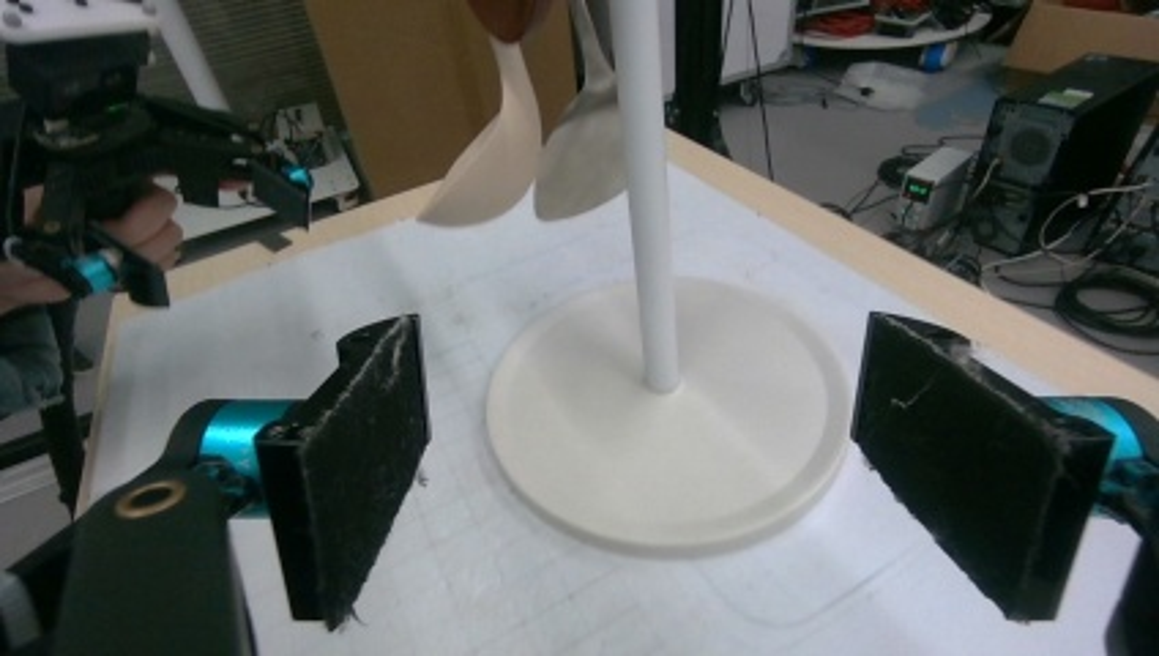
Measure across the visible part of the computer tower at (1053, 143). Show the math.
True span ≈ 49.4 cm
Edge pixels: (1002, 251), (1096, 56)
Span in pixels = √((1096 − 1002)² + (251 − 56)²) = 216 px
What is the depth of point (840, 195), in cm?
178.7
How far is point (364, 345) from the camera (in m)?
0.084
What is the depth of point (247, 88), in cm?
219.6
